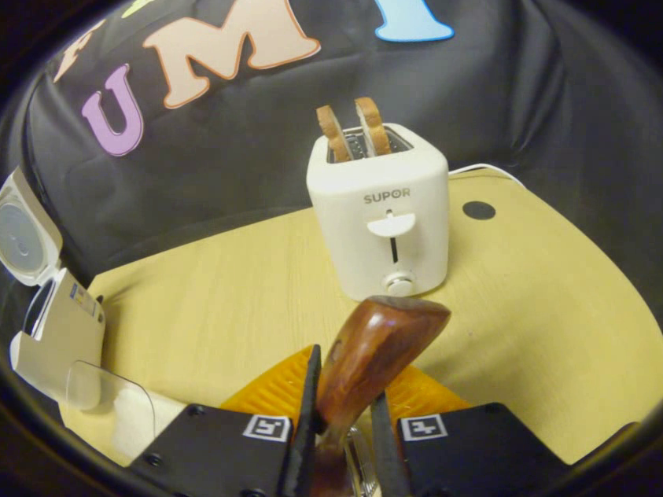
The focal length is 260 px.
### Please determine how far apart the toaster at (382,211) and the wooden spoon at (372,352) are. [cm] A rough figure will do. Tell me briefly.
Roughly 14 centimeters.

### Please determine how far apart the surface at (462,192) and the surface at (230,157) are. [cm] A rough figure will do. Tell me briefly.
Roughly 50 centimeters.

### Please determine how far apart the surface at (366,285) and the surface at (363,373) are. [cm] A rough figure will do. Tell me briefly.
Roughly 18 centimeters.

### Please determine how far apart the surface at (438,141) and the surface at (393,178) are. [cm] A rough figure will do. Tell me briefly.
Roughly 40 centimeters.

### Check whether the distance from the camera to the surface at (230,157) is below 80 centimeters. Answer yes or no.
Yes.

